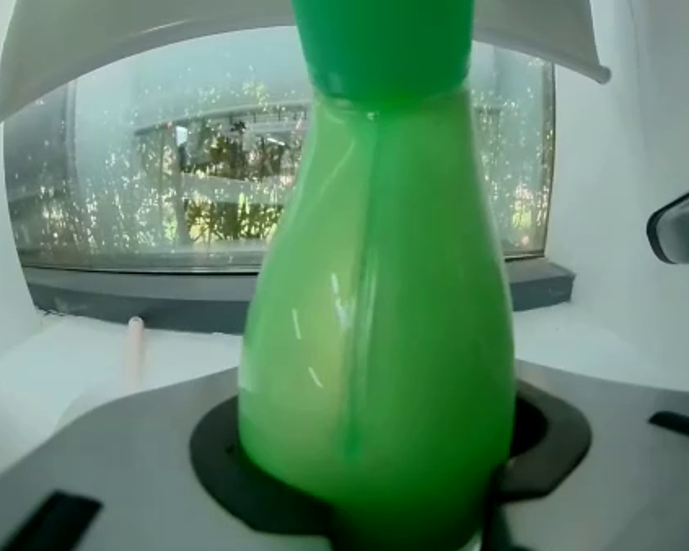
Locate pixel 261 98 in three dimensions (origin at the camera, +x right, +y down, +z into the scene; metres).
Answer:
(-0.144, -0.273, 0.330)

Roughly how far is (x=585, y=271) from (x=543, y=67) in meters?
0.326

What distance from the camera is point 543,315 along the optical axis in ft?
0.860

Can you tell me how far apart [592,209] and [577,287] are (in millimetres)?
115

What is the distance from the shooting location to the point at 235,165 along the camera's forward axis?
37.4cm

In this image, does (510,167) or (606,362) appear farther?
(510,167)

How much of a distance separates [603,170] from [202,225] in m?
0.615

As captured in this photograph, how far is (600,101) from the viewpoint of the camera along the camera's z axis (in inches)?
6.15

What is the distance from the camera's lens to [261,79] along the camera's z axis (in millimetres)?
318

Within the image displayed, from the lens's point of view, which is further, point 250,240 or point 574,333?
point 250,240

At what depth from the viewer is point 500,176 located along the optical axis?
0.321 metres

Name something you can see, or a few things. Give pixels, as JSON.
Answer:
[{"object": "bottle", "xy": [377, 307]}]

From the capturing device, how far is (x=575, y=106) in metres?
0.195

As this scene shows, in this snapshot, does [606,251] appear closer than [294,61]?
Yes

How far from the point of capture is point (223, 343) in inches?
11.29

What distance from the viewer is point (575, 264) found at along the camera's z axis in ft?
0.849

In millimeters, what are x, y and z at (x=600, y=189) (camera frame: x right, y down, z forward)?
(323, -99, 198)

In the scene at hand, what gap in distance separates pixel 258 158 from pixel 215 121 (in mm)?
102
